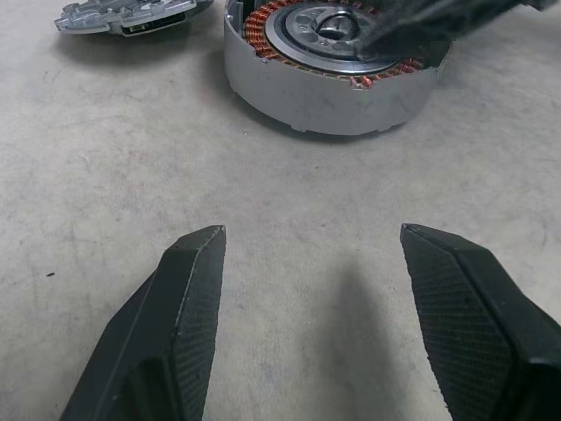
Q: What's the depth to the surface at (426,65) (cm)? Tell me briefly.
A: Its depth is about 13.0 cm.
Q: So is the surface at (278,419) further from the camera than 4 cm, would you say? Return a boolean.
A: True
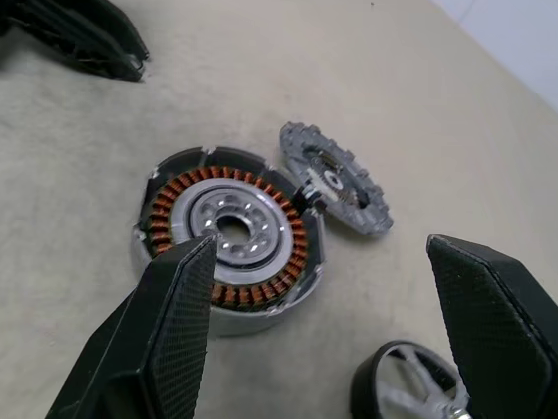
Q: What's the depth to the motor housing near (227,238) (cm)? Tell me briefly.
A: Its depth is about 19.0 cm.
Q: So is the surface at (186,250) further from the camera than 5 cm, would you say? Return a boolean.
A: True
